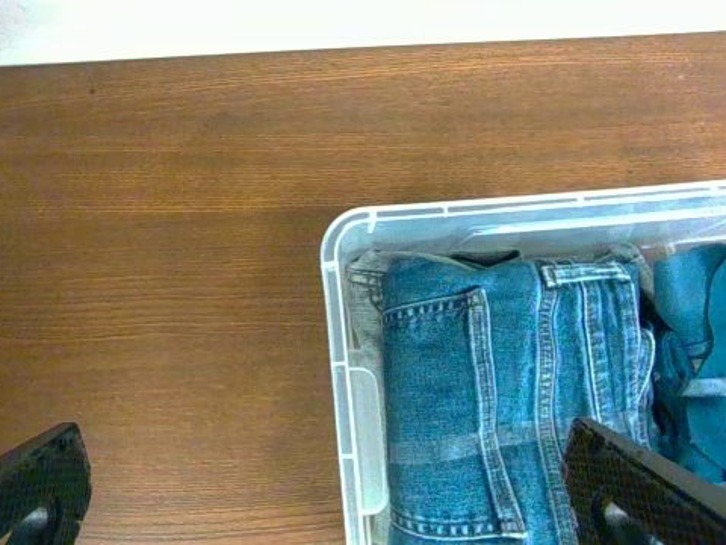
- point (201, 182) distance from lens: 42.7 centimeters.
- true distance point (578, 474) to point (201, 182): 39.8 centimeters.
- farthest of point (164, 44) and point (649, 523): Point (164, 44).
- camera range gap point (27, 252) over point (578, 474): 31.3 centimeters.
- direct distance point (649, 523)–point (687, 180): 47.0 centimeters.
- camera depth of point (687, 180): 45.7 centimeters.
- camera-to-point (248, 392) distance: 40.3 centimeters.
